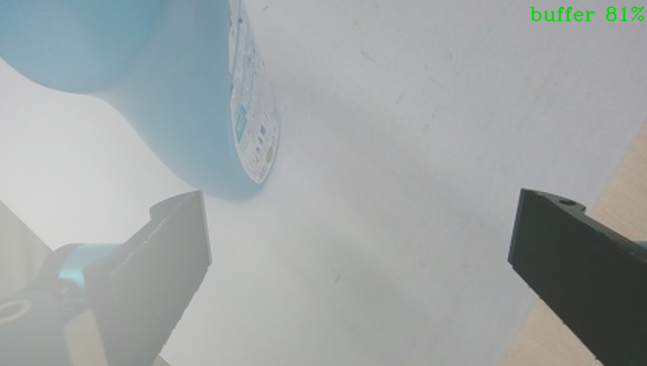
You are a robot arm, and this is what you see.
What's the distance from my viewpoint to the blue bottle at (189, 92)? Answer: 4.3 inches.
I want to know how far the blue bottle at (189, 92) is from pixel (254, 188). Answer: 3.9 inches.
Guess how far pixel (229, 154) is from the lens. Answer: 6.0 inches.
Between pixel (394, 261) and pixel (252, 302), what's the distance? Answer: 3.6 inches.
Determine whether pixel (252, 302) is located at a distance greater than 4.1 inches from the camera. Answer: Yep.
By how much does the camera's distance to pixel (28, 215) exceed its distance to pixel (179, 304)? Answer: 5.3 inches.
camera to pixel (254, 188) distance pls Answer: 8.0 inches.
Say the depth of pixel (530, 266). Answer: 3.5 inches.
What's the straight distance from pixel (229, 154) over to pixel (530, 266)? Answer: 4.8 inches.
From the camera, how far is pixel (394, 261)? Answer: 8.1 inches.
